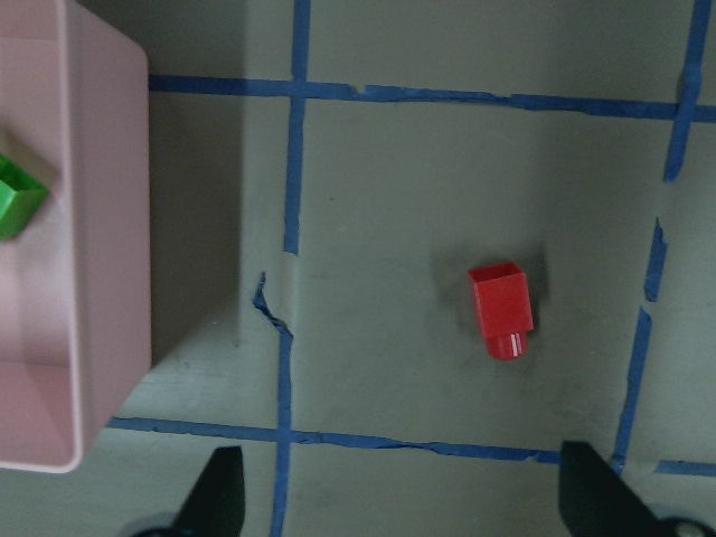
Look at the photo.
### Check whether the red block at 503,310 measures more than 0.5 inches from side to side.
yes

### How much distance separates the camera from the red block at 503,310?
12.3 inches

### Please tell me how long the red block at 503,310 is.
2.4 inches

